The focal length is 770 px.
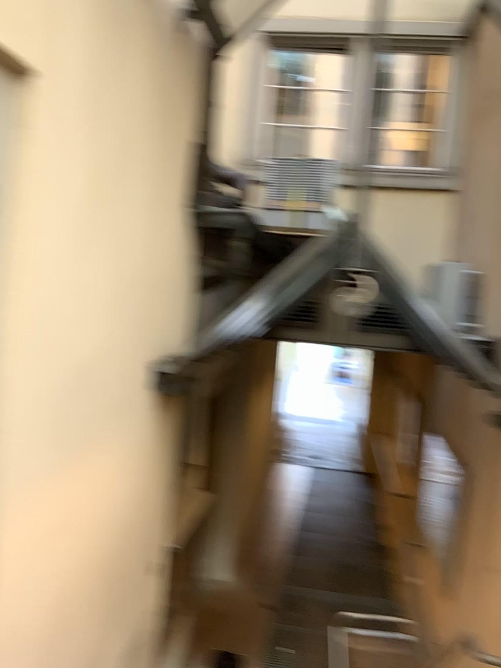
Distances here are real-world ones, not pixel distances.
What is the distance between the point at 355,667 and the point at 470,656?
3.85ft

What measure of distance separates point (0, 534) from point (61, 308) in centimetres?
78

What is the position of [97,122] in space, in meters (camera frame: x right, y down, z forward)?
(-0.56, -0.77, 2.80)

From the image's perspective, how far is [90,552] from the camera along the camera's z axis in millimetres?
3212

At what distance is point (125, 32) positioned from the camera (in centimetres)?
301

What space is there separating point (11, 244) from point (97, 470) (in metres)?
1.30

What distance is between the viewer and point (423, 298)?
14.9 feet

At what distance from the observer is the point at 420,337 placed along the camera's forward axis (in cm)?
447

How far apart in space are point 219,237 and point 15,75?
2386mm

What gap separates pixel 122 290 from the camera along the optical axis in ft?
10.9

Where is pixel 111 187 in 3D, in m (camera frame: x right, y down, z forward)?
(-0.55, -0.58, 3.04)

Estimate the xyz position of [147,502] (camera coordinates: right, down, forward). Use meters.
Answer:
(-0.55, 0.90, 4.04)

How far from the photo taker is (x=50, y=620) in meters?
2.83

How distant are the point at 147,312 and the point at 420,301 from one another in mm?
1710

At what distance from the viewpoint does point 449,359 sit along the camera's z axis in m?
4.28

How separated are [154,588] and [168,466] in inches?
27.1

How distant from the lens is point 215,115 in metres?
4.26

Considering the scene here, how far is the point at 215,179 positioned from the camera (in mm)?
4268
